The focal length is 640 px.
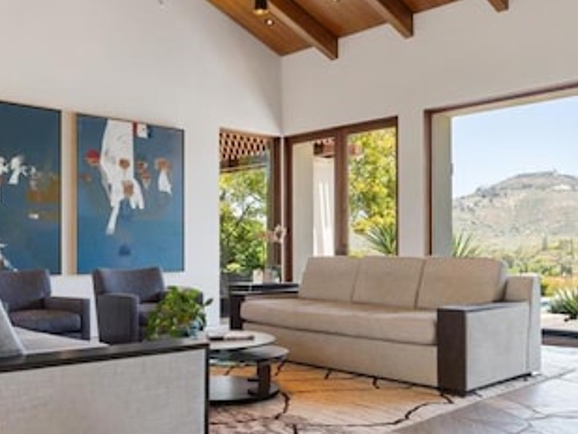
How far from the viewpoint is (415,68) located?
23.5 ft

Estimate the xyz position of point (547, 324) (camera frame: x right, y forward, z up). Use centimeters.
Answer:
(278, 684, -116)

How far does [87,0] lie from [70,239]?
94.9 inches

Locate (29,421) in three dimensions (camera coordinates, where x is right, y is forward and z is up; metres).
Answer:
(-0.85, 2.07, -0.67)

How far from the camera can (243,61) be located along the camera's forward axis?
8.05 metres

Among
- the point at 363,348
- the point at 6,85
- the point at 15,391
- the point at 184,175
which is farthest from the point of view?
the point at 184,175

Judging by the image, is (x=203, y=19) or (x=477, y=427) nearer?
(x=477, y=427)

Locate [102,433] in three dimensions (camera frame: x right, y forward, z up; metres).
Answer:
(-0.66, 2.24, -0.77)

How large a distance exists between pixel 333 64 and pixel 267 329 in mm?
3867

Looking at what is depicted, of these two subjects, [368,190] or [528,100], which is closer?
[528,100]

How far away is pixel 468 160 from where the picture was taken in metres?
7.26

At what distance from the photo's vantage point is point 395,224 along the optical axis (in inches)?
292

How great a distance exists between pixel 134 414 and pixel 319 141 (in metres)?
6.33

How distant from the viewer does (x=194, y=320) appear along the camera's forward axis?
143 inches

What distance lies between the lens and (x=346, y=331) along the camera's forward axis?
185 inches

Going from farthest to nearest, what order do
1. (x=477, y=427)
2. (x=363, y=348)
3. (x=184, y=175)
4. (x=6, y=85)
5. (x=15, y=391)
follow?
(x=184, y=175)
(x=6, y=85)
(x=363, y=348)
(x=477, y=427)
(x=15, y=391)

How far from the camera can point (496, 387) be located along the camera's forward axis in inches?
167

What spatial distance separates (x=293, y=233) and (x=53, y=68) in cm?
358

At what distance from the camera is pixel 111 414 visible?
227 centimetres

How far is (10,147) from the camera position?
19.2 feet

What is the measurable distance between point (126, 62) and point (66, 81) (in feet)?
2.44

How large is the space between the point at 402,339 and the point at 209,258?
3574mm

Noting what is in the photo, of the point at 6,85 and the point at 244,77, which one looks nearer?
the point at 6,85
